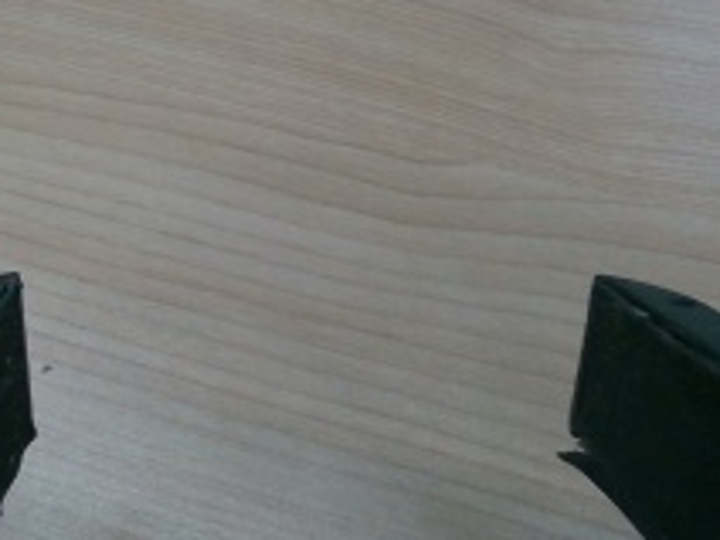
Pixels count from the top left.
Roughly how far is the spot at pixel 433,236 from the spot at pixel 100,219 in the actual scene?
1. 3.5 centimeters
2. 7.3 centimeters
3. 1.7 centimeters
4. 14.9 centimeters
2.
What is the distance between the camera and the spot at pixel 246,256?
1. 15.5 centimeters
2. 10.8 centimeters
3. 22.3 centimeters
1.
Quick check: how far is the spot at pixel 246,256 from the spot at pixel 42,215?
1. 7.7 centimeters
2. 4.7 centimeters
2.
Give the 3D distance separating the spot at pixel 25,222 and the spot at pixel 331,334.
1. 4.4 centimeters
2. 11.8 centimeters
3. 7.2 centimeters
3.
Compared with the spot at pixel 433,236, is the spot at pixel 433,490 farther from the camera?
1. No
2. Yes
1.
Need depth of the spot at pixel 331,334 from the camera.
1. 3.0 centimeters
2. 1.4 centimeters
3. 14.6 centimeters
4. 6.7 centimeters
3.
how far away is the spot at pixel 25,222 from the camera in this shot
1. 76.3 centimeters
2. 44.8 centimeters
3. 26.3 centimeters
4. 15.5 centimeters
4.
